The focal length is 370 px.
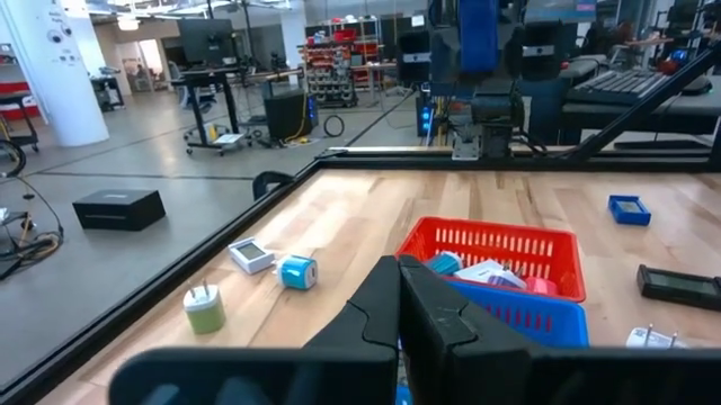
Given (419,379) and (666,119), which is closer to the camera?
(419,379)

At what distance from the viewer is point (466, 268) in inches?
15.34

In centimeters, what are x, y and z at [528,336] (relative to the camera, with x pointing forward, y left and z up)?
(27.5, -12.5, -10.0)

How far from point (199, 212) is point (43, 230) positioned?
3.616ft

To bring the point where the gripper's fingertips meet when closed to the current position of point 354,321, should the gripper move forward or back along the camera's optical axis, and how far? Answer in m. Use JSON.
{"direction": "back", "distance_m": 0.044}

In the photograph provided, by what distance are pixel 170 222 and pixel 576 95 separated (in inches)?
103.18

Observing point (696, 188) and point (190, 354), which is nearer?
point (190, 354)

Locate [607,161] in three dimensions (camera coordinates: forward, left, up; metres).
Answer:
(0.641, -0.433, 0.079)

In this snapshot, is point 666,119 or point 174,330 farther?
point 666,119

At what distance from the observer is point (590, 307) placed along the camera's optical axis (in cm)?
33.3

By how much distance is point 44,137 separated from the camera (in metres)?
5.098

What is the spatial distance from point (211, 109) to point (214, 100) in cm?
16.3

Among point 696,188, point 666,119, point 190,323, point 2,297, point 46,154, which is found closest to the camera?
point 190,323

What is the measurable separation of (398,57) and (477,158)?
12.75 inches

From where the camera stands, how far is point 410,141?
3545 millimetres

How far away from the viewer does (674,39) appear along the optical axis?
4464 millimetres

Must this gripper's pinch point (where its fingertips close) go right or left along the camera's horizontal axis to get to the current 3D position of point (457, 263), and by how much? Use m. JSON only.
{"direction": "right", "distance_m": 0.084}

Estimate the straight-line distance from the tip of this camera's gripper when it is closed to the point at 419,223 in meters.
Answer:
0.286

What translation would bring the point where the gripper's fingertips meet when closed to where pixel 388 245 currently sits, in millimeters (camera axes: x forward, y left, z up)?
(358, -21, -32)

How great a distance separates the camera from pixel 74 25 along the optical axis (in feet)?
15.586

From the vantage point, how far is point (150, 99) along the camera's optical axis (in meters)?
5.668

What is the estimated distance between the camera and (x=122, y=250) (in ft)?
7.483

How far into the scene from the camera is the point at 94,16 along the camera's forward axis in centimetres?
487.1

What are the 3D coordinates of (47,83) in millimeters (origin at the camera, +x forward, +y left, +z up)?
(4441, 3888, 1503)

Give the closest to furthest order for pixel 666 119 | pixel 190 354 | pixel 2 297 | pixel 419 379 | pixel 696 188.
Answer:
1. pixel 190 354
2. pixel 419 379
3. pixel 696 188
4. pixel 666 119
5. pixel 2 297

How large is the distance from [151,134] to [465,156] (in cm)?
563.3

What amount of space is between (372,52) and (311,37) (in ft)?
2.805
